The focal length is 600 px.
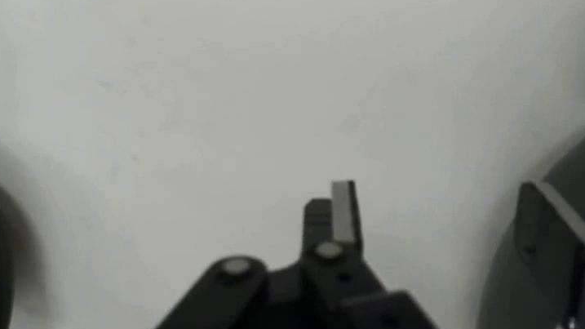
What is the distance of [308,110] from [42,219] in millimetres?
142

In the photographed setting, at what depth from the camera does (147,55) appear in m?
0.28

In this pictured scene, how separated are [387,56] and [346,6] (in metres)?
0.03

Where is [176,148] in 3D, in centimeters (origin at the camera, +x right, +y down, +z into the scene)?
(-5.4, -0.7, 28.3)

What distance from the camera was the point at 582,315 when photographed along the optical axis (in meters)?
0.13

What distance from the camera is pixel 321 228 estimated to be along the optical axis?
143 mm

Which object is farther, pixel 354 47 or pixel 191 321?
pixel 354 47

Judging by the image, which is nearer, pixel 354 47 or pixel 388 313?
pixel 388 313

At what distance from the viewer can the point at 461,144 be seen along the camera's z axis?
0.867 feet

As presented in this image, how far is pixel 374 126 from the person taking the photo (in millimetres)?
268

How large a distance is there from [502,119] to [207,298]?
0.622 feet

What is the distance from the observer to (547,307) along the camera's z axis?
181mm

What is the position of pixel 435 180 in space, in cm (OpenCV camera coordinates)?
(6.5, 0.7, 26.9)

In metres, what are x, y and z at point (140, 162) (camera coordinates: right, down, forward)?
(-0.071, -0.001, 0.287)

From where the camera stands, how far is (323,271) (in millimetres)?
119

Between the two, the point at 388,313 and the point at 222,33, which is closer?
the point at 388,313

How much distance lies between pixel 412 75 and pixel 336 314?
6.93 inches

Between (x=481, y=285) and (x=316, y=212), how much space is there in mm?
154

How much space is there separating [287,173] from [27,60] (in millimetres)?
132

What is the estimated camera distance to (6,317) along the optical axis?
0.925ft

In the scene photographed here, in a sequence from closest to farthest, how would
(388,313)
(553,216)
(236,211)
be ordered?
(388,313)
(553,216)
(236,211)

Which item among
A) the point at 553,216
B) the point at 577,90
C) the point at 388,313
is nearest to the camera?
the point at 388,313

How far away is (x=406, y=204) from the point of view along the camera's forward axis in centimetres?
27.3
